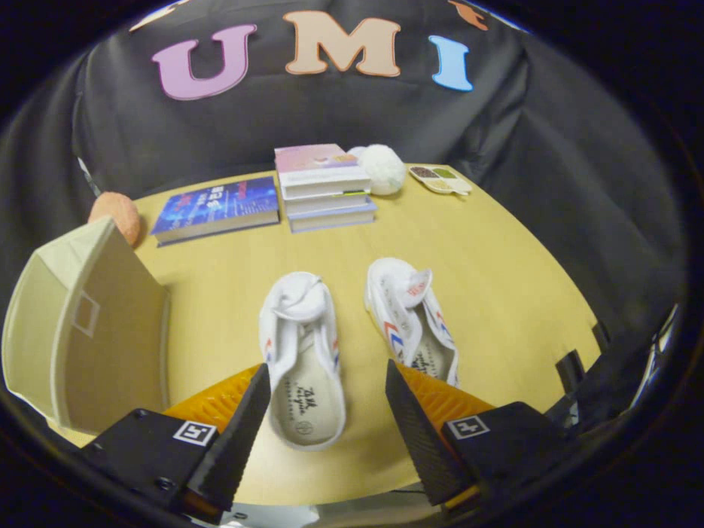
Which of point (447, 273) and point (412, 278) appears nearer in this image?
point (412, 278)

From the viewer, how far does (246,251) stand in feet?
1.32

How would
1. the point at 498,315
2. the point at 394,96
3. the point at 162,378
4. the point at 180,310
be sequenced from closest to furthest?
the point at 162,378, the point at 180,310, the point at 498,315, the point at 394,96

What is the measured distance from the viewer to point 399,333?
0.847ft

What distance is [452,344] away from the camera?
23.6 cm

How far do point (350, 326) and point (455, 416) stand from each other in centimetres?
23.6

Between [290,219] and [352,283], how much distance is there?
7.02 inches

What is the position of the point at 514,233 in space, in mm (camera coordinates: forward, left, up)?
(521, -411, 90)

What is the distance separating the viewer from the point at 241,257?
1.273 ft

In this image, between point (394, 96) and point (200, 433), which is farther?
point (394, 96)

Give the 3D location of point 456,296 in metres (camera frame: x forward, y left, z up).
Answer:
(0.364, -0.166, -0.056)

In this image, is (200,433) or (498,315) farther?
(498,315)

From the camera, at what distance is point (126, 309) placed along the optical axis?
185mm

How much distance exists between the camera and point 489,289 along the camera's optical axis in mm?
380

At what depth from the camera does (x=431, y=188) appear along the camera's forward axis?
0.61 m

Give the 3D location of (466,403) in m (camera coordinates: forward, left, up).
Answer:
(0.086, -0.054, -0.071)

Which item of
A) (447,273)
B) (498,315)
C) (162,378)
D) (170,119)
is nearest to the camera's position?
(162,378)

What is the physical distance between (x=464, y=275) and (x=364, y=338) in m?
0.23

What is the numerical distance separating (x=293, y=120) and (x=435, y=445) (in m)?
0.84

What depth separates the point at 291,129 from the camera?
25.51 inches

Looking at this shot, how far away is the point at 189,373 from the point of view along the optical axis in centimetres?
22.7

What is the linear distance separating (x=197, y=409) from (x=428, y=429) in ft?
0.32

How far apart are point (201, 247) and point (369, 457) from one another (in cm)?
46.1
